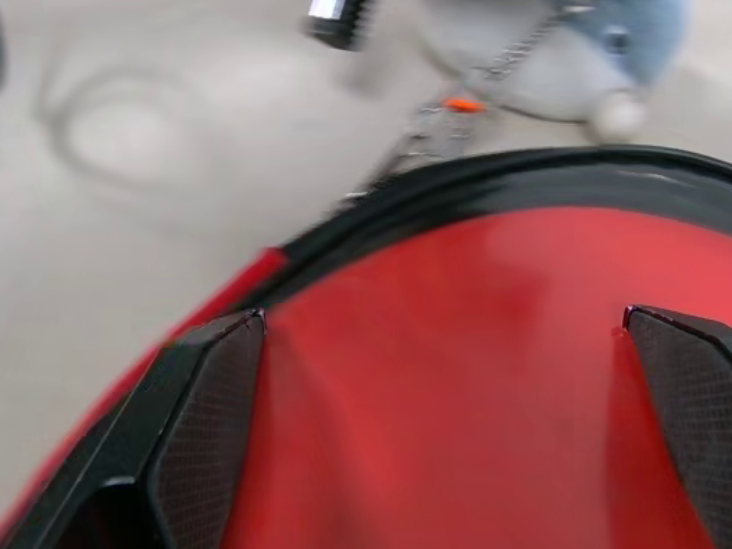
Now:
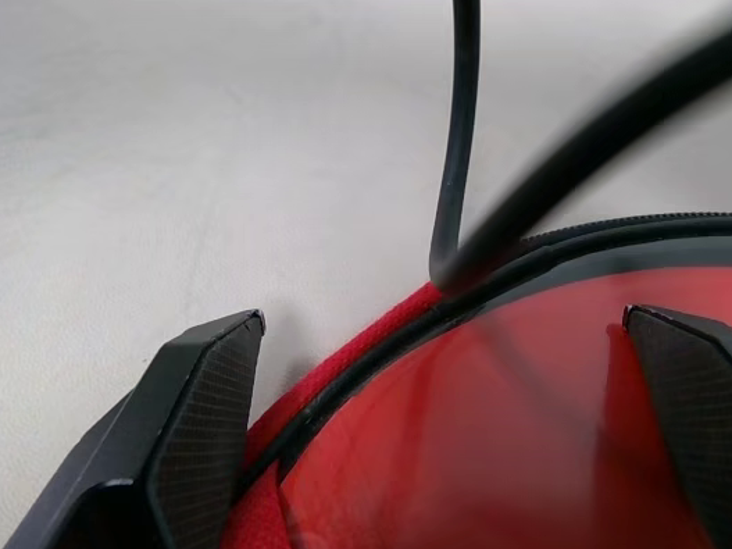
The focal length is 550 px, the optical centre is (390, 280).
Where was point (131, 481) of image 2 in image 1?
on the gripper
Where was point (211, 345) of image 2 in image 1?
on the gripper
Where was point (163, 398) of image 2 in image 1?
on the gripper
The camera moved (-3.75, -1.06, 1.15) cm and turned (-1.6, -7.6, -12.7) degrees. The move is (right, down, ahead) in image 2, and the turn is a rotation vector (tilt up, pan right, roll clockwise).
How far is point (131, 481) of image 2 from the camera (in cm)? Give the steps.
Match in image 1: it moves with the camera, so can't triangulate
Depth ≈ 5.7 cm
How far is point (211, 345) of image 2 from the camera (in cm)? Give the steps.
Match in image 1: it moves with the camera, so can't triangulate
Depth ≈ 7.8 cm
